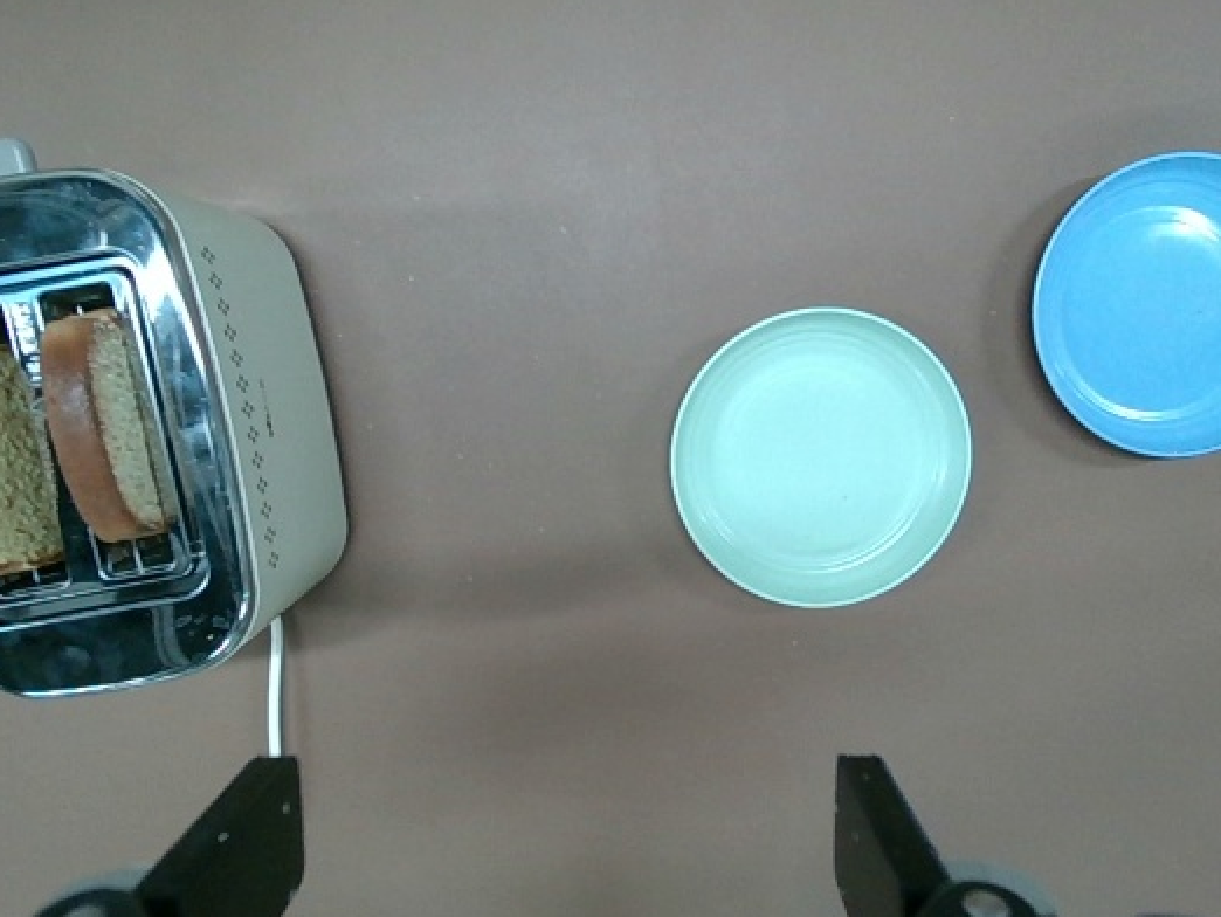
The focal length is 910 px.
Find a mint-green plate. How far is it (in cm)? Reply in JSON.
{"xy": [822, 431], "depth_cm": 61.2}
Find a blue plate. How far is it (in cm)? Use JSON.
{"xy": [1180, 293], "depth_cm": 60.7}
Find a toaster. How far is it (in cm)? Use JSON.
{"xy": [1, 256], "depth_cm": 41.4}
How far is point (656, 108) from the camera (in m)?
0.593
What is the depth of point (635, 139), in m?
0.595
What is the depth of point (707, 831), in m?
0.645
